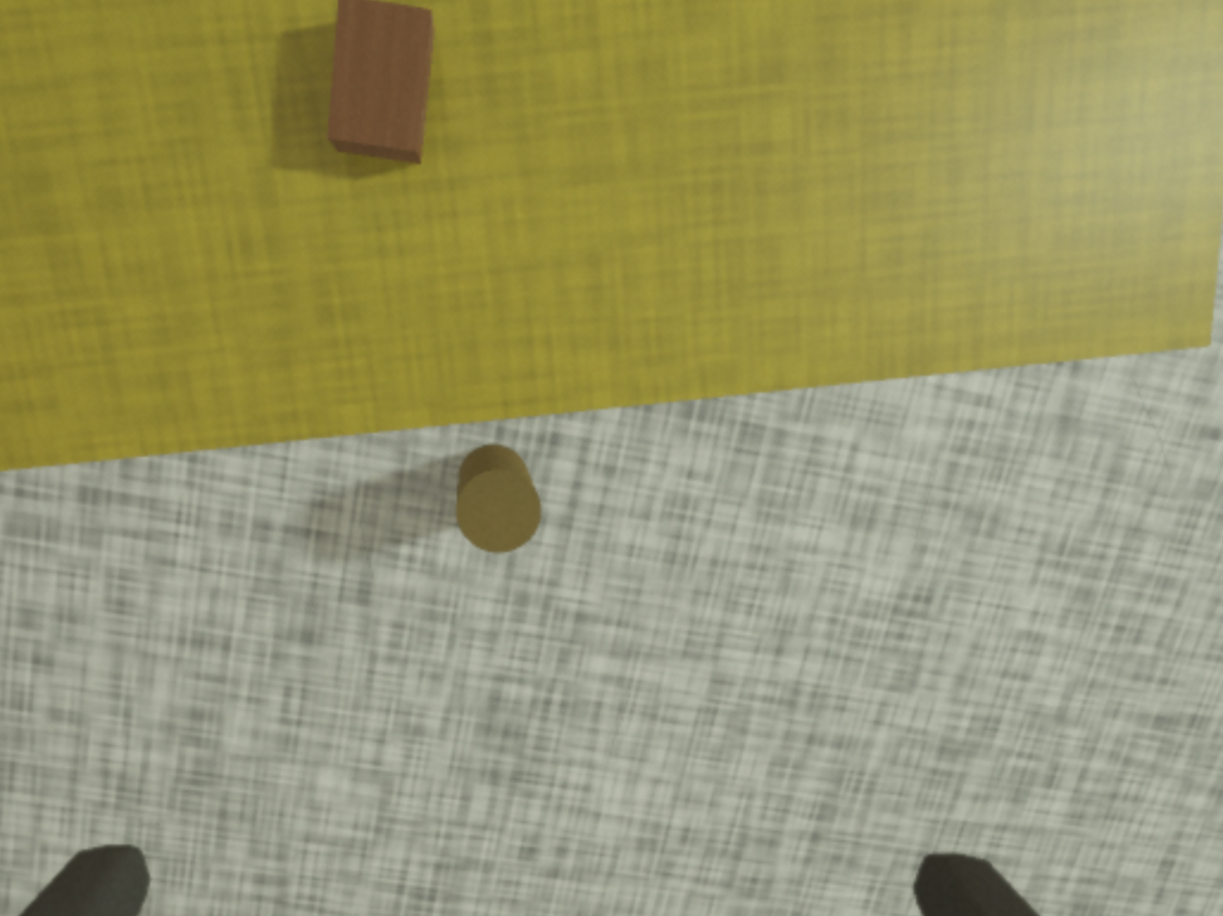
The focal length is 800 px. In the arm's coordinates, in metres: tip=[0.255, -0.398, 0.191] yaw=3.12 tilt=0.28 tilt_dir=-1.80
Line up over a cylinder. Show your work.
Cylinder: pixel (496, 500)
Spot straight below the gripper: (492, 535)
Gap right in the image ≈ 0.002 m
Gap up in the image ≈ 0.011 m
Image right, in the arm's axes = (cos(yaw), sin(yaw)) = (cos(3.12), sin(3.12)) = (-1.000, 0.022)
Image up, in the arm's axes = (-sin(yaw), cos(yaw)) = (-0.022, -1.000)
Move = gap right × image right + gap up × image up = 0.002 × (-1.000, 0.022) + 0.011 × (-0.022, -1.000) = (-0.002, -0.011) m
New position = tip + move = (0.255, -0.398) + (-0.002, -0.011) = (0.253, -0.409) m
Length of the move = √((-0.002)² + (-0.011)²) = 0.011 m
Lined up before moving (within 0.02 m)? 0.011 < 0.02, so yes
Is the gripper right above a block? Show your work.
Block: pixel (379, 79)
Spot straight below the gripper: (492, 535)
Gap right in the image ≈ -0.036 m
Gap up in the image ≈ 0.144 m
Image right, in the arm's axes = (cos(yaw), sin(yaw)) = (cos(3.12), sin(3.12)) = (-1.000, 0.022)
Image up, in the arm's axes = (-sin(yaw), cos(yaw)) = (-0.022, -1.000)
Move = gap right × image right + gap up × image up = -0.036 × (-1.000, 0.022) + 0.144 × (-0.022, -1.000) = (0.033, -0.145) m
New position = tip + move = (0.255, -0.398) + (0.033, -0.145) = (0.288, -0.543) m
Length of the move = √(0.033² + (-0.145)²) = 0.149 m
Lined up (within 0.02 m)? 0.149 ≥ 0.02, so no
